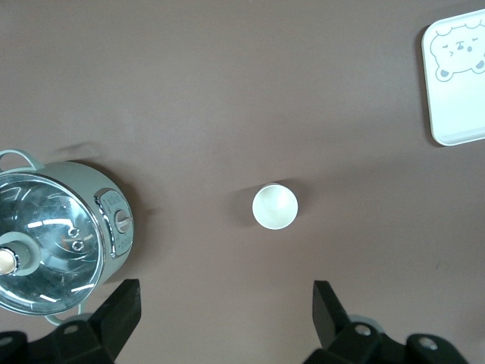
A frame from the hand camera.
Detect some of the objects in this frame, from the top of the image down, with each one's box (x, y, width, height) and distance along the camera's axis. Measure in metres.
1. white tray: [422, 10, 63, 136]; 0.518 m
2. electric cooking pot: [0, 149, 133, 173]; 0.533 m
3. white cup: [252, 183, 46, 47]; 0.571 m

